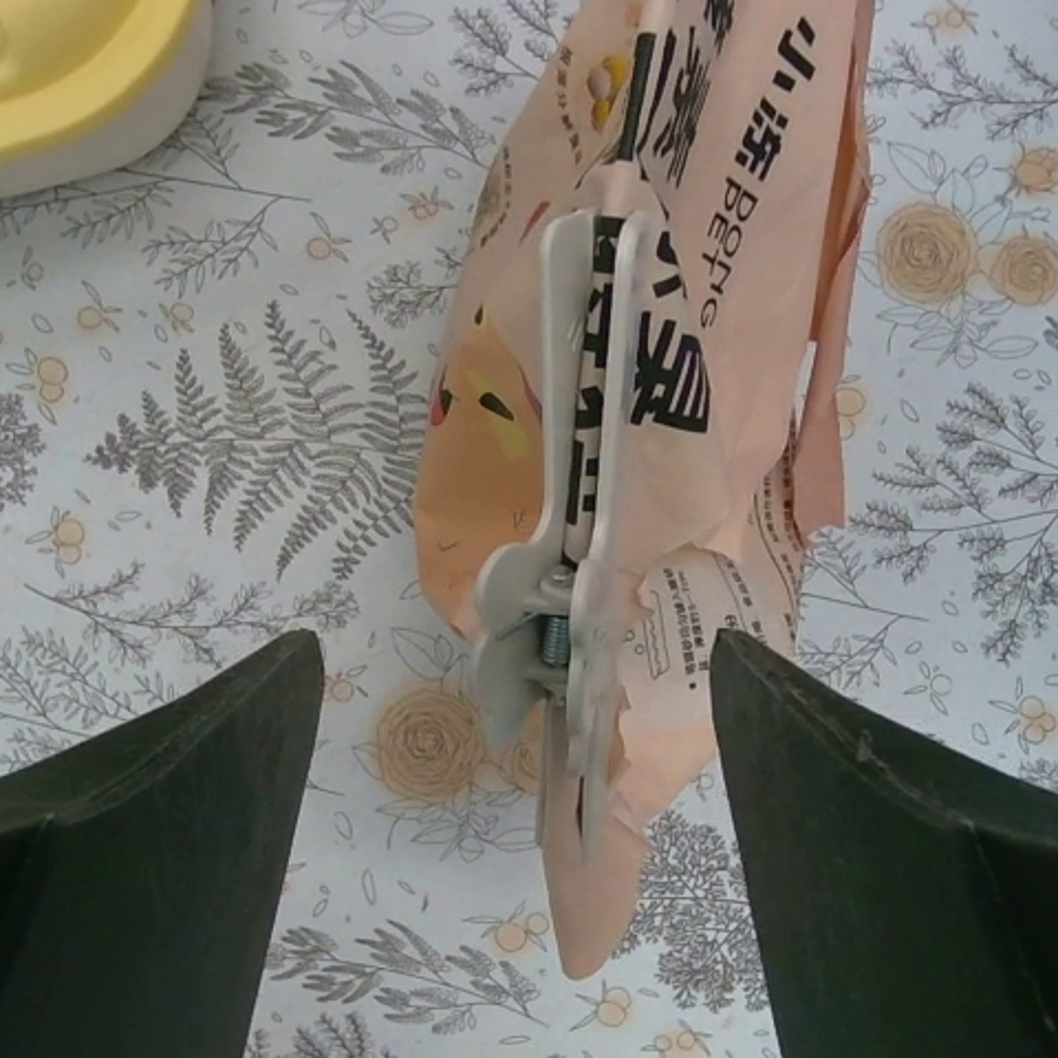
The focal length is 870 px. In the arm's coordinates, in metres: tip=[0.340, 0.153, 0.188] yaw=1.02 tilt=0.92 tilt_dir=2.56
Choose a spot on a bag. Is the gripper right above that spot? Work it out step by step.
Bag: at (710, 115)
Going straight down, the gripper lands at: (514, 645)
Error right in the picture ≈ 0.041 m
Error up in the picture ≈ 0.106 m
Picture right, in the arm's axes = (cos(yaw), sin(yaw)) = (cos(1.02), sin(1.02)) = (0.523, 0.852)
Picture up, in the arm's axes = (-sin(yaw), cos(yaw)) = (-0.852, 0.523)
Move = error right × picture right + error up × picture up = 0.041 × (0.523, 0.852) + 0.106 × (-0.852, 0.523) = (-0.069, 0.090) m
Target = tip + move = (0.340, 0.153) + (-0.069, 0.090) = (0.271, 0.243) m
Length of the move = √((-0.069)² + 0.090²) = 0.113 m
Lined up (within 0.02 m)? 0.113 ≥ 0.02, so no
